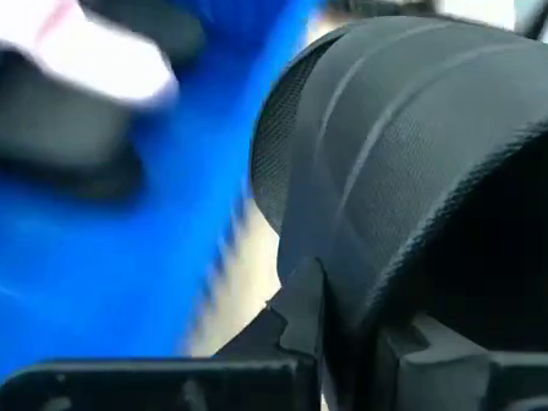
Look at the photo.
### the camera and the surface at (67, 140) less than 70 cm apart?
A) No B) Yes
B) Yes

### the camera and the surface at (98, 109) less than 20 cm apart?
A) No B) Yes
A) No

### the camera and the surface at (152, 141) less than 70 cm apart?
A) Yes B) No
A) Yes

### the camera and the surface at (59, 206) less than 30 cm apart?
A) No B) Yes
A) No

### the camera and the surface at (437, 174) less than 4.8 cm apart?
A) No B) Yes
A) No

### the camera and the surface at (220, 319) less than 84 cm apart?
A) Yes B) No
A) Yes

